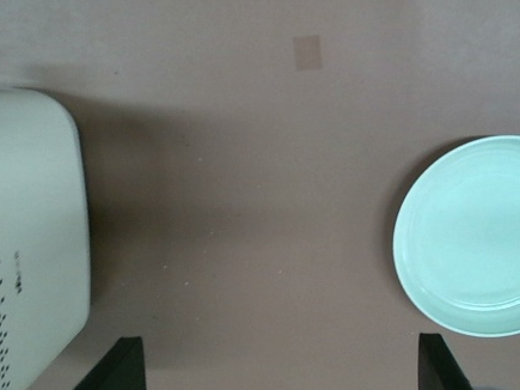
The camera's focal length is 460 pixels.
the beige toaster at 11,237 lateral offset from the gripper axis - Left: 20.1 cm
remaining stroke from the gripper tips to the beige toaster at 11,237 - 15.7 cm
